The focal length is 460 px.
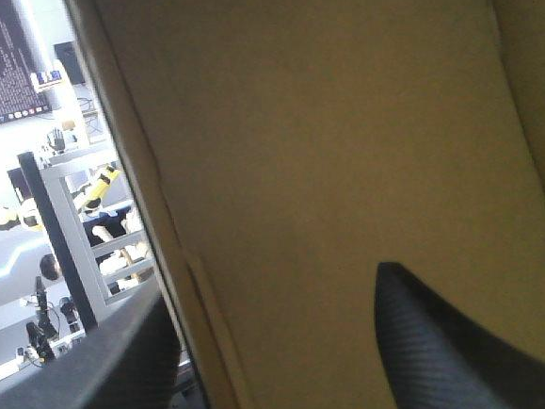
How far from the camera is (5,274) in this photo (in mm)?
3651

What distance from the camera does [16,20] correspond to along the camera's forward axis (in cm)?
374.7

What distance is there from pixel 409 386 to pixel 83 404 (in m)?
0.060

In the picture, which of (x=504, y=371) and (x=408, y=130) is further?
(x=408, y=130)

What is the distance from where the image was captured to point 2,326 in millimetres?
3634

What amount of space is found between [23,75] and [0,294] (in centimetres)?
174.0

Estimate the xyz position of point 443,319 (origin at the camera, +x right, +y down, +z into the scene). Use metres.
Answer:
(0.032, 0.021, 0.089)

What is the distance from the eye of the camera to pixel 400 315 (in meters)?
0.097

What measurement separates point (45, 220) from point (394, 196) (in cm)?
145.2

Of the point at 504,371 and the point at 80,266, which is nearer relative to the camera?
the point at 504,371

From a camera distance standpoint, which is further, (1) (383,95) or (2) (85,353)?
(1) (383,95)

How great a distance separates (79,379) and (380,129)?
0.192 metres

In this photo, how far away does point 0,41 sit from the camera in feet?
12.195

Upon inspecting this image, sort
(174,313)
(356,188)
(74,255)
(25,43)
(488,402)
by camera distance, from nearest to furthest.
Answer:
(488,402)
(174,313)
(356,188)
(74,255)
(25,43)

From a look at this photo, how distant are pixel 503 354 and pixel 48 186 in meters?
1.579

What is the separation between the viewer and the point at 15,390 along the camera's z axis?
0.232 ft

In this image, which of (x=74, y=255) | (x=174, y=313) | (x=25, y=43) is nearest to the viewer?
(x=174, y=313)

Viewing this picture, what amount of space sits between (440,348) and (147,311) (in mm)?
55

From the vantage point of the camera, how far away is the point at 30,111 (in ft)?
12.496

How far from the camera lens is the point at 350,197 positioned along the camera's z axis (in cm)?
22.6

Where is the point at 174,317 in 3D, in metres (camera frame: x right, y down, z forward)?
(-0.022, 0.025, 0.104)

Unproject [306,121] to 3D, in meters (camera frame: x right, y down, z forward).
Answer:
(0.016, -0.039, 0.215)

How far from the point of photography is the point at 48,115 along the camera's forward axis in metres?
3.857
